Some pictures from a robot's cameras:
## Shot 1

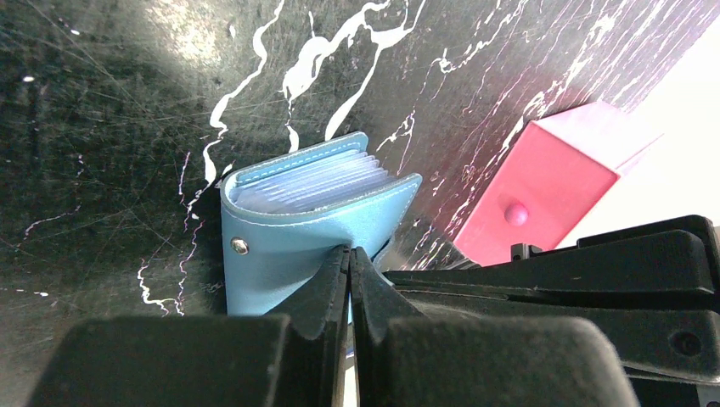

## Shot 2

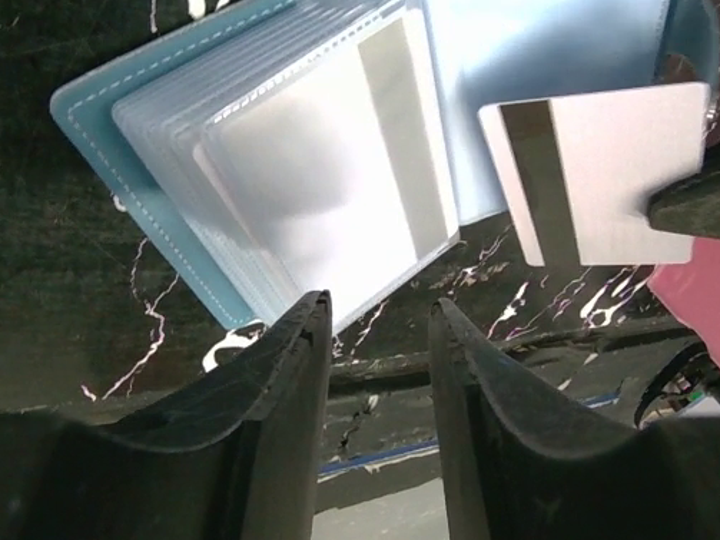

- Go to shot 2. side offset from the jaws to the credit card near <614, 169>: Right by 6.4 cm.
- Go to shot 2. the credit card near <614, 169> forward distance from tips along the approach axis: 3.8 cm.
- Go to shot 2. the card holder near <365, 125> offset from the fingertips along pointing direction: 3.4 cm.
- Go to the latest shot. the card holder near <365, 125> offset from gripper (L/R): Left by 0.3 cm.
